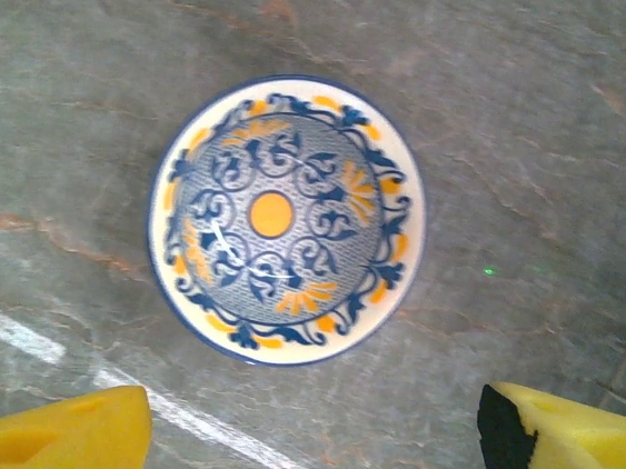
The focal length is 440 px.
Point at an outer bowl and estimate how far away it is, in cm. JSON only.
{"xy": [285, 222], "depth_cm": 22.5}
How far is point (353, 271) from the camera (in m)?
0.22
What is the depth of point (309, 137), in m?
0.21
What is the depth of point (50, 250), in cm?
20.2
